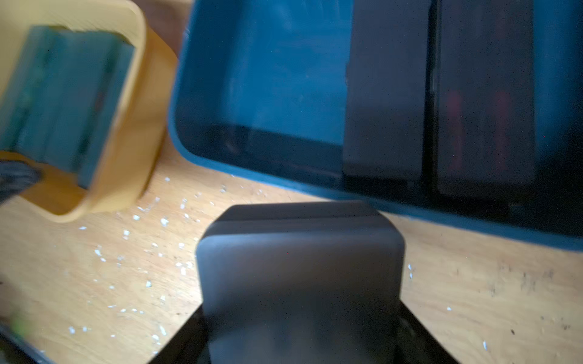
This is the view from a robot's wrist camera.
Distance of the point at x=99, y=184 from the lens? A rough figure will do. 0.22m
Give me the depth of the point at x=164, y=268. A rough figure will do. 0.27m
Distance of the point at x=197, y=208 from camera < 0.36m? Yes
How far away from the viewer does the point at x=415, y=109 sit? A rough figure will do. 0.18m
Do you think the point at x=335, y=312 or the point at x=483, y=26 is closer to the camera? The point at x=335, y=312
Need depth of the point at x=209, y=183 from the camera. A rough figure will do. 0.26m
